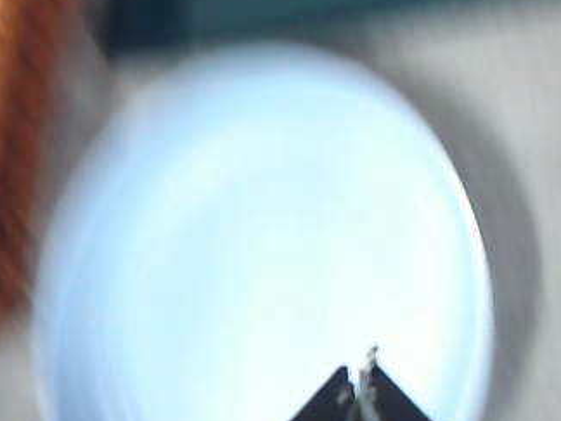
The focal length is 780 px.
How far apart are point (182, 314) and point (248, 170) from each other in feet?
0.218

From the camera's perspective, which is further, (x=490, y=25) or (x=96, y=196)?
(x=96, y=196)

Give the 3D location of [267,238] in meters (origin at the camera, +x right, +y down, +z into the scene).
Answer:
(-0.005, 0.011, 0.313)

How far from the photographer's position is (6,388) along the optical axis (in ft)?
1.281

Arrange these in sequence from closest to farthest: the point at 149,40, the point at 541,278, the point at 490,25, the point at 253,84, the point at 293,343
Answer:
the point at 541,278 → the point at 490,25 → the point at 293,343 → the point at 253,84 → the point at 149,40

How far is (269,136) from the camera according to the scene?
0.320 metres

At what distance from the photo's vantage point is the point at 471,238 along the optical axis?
0.862 feet

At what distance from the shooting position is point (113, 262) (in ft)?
1.151

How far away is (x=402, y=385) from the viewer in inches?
10.56

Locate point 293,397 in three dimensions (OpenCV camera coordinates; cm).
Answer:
(0.5, 7.0, 29.2)

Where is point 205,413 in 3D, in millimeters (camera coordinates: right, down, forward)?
(-30, 81, 315)

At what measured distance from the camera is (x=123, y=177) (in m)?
0.351

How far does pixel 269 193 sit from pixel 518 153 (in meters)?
0.103

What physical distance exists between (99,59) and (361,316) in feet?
0.636

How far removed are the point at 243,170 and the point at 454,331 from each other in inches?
4.50

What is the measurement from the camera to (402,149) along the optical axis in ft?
0.935

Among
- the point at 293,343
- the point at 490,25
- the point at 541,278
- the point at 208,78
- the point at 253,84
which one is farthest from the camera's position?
the point at 208,78

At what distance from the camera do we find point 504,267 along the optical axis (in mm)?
256

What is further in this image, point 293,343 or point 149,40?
point 149,40

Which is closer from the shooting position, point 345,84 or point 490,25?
point 490,25

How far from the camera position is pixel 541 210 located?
253 millimetres

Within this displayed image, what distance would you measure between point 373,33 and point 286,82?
39 millimetres

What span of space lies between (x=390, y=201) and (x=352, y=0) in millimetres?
83
